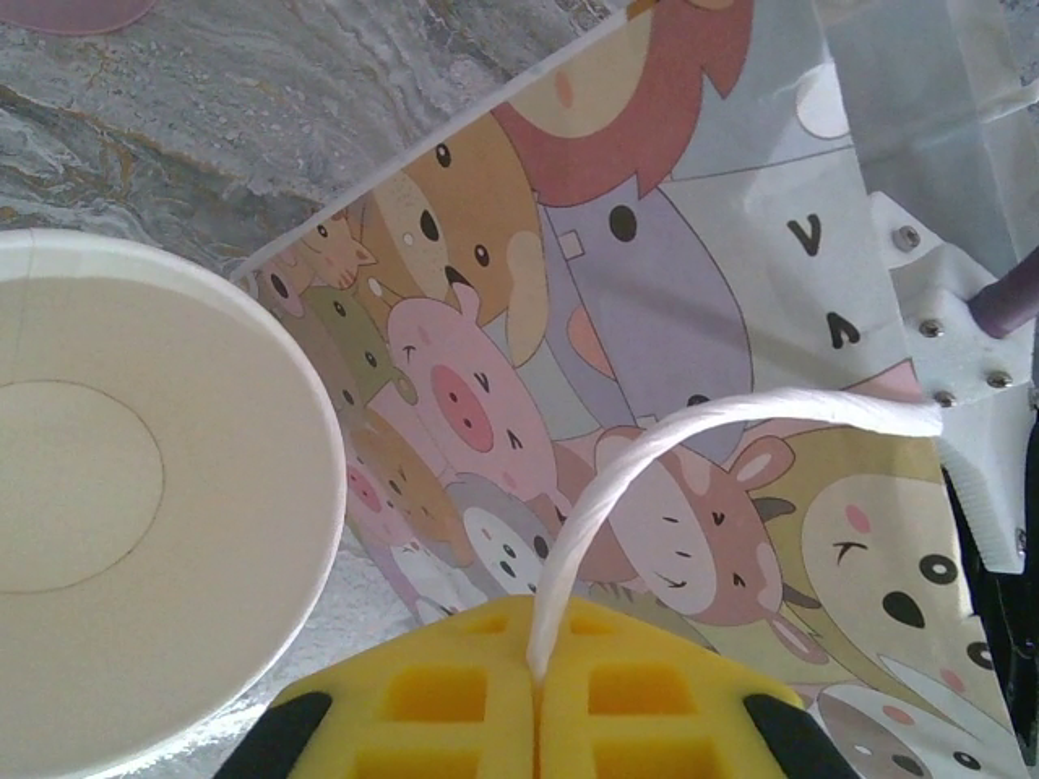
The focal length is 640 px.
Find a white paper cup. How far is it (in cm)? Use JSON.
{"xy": [174, 469], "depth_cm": 19.8}
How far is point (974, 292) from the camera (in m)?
0.137
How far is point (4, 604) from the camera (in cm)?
17.0
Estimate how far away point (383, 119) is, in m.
0.350
